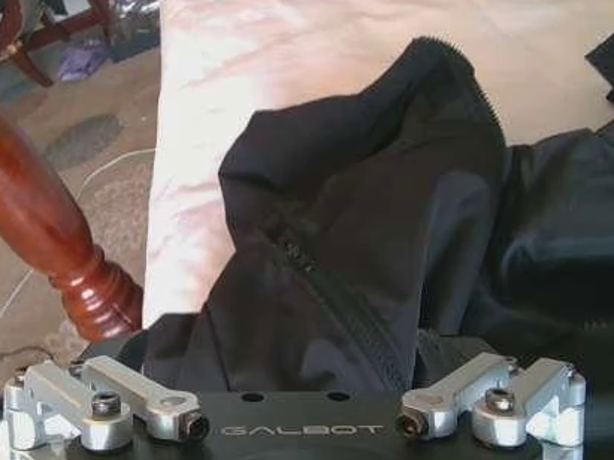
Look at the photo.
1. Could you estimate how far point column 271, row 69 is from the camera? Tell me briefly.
Close to 0.77 m.
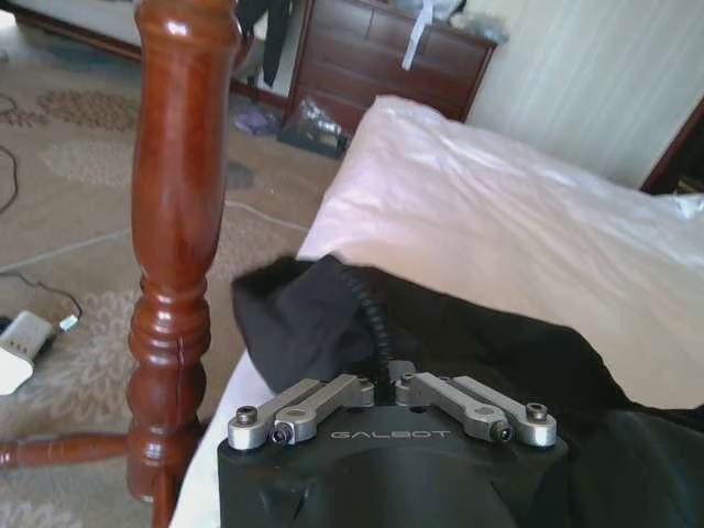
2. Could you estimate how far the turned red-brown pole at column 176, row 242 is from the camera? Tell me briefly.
Close to 0.48 m.
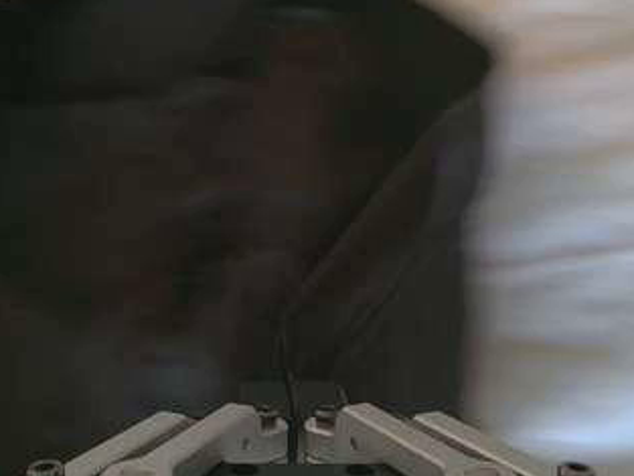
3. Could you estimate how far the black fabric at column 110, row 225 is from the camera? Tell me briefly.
Close to 0.47 m.
